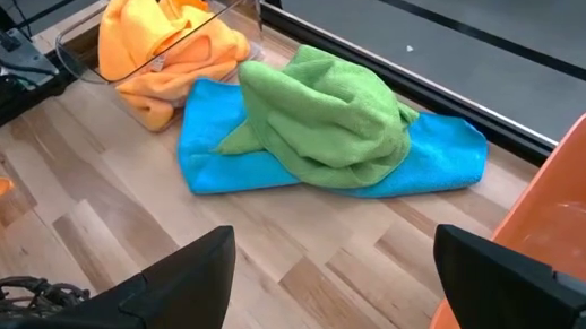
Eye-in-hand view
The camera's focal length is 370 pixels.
Not the pixel distance, the real one: how far is pixel [114, 1] from pixel [32, 122]? No need to be exact.
Around 23 cm
In this image, which is closer: pixel [570, 227] or pixel [32, 122]?
Pixel [570, 227]
What's the camera's distance to pixel [559, 169]? No need to be exact.
Around 30 cm
What is the Euclidean distance between pixel [379, 80] and pixel [559, 169]? No need to be exact.
Around 19 cm
What distance is there between pixel [570, 227] and pixel [459, 65]? No need to be exact.
Around 161 cm
Which is at a greater distance from the camera, pixel [379, 80] or pixel [459, 65]?
Pixel [459, 65]
How far back from the lens is pixel [114, 1]? No need to be exact.
Around 46 cm
